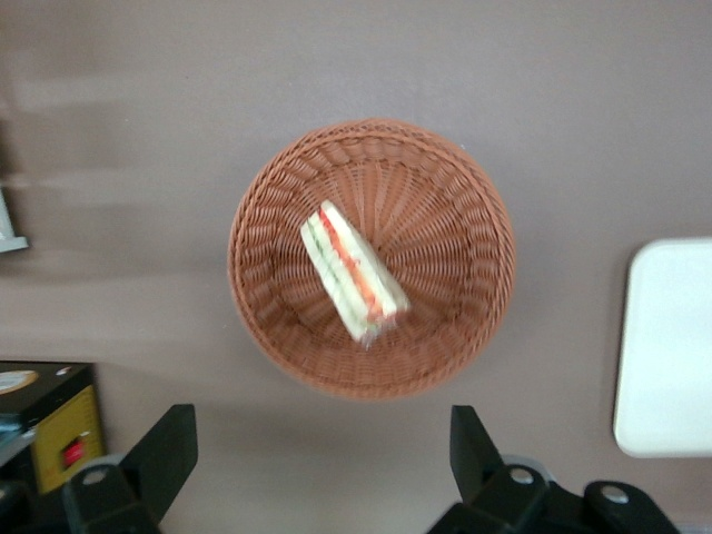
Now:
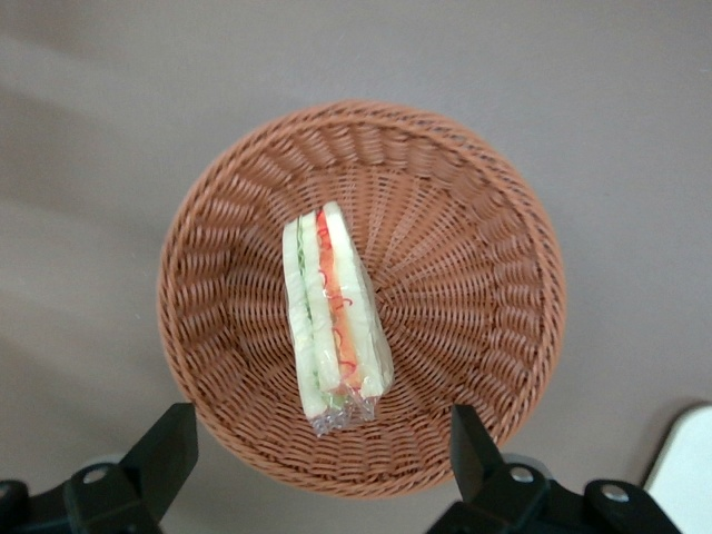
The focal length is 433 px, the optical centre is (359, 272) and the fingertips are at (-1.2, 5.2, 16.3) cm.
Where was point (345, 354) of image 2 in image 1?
[366, 293]
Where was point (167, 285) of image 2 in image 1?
[239, 294]
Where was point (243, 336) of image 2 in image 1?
[300, 313]
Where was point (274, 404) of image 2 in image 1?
[338, 351]
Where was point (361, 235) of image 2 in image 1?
[353, 215]
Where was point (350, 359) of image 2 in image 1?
[370, 295]
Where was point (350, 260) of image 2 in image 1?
[351, 235]
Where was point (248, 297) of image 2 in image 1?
[294, 285]
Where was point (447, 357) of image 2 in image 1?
[445, 277]
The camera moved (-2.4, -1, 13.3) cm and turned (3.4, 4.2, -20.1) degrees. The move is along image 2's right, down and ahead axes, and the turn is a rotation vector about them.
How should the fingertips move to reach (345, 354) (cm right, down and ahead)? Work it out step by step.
Same point in image 1: (366, 293)
Lens distortion: small
Corrected for the turn = (366, 293) rotated by (-3.4, -4.2, 20.1) degrees = (323, 314)
Disparity in y = 314 - 354 = -40 px
Pixels from centre = 314 - 272 = 42 px
Depth = (focal length × move down - pixels from centre × move ahead) / disparity = (433 × (-1) - 42 × 13.3) / (-40) = (-433 - 558.6) / (-40) = -991.6 / (-40) = 24.8 cm
Right of the camera = (x - centre x) × depth / focal length = (345 - 359) × 24.8 / 433 = -0.8 cm
Down from the camera = (y - centre y) × depth / focal length = (354 - 272) × 24.8 / 433 = 4.7 cm
From the fingertips = (right, down, depth) - fingertips = (-0.8, 4.7, 24.8) - (-1.2, 5.2, 16.3) = (0.4, -0.5, 8.5) cm
Between the fingers? no
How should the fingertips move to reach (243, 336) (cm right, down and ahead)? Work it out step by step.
Same point in image 1: (300, 313)
Lens distortion: small
Corrected for the turn = (300, 313) rotated by (-3.4, -4.2, 20.1) degrees = (252, 310)
Disparity in y = 310 - 336 = -26 px
Pixels from centre = 310 - 272 = 38 px
Depth = (focal length × move down - pixels from centre × move ahead) / disparity = (433 × (-1) - 38 × 13.3) / (-26) = (-433 - 505.4) / (-26) = -938.4 / (-26) = 36.1 cm
Right of the camera = (x - centre x) × depth / focal length = (243 - 359) × 36.1 / 433 = -9.7 cm
Down from the camera = (y - centre y) × depth / focal length = (336 - 272) × 36.1 / 433 = 5.3 cm
From the fingertips = (right, down, depth) - fingertips = (-9.7, 5.3, 36.1) - (-1.2, 5.2, 16.3) = (-8.5, 0.1, 19.8) cm
Between the fingers? no
